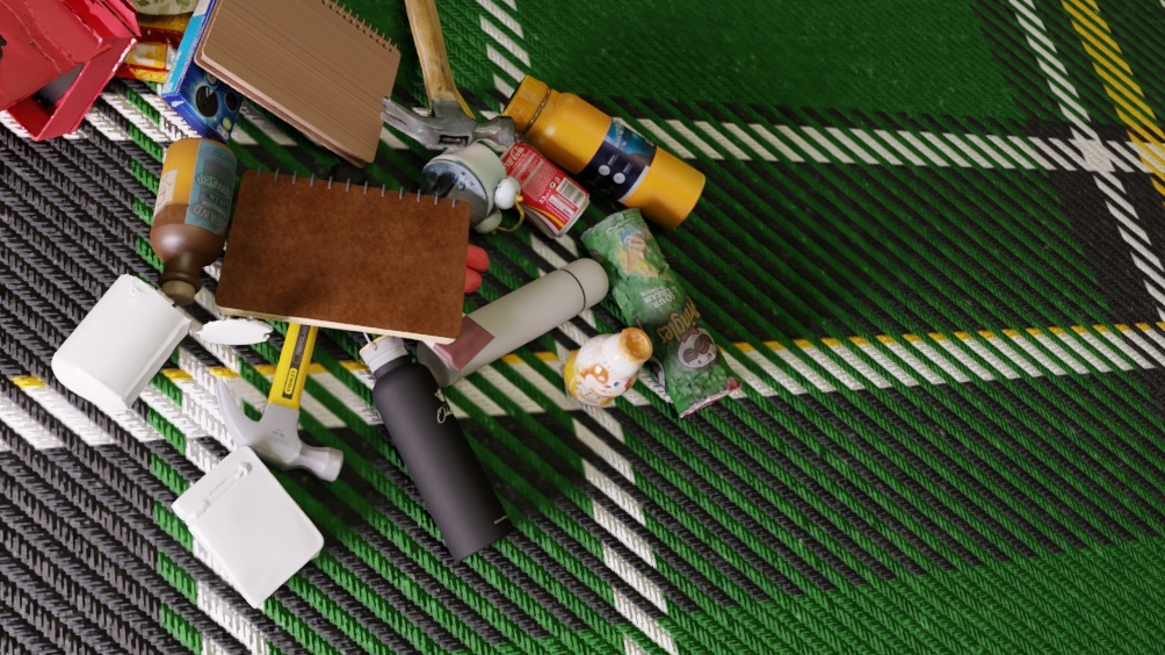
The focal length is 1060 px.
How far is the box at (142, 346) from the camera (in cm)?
90.8
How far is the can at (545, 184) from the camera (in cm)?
114.7
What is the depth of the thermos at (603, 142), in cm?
120.3
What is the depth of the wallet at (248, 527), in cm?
90.5
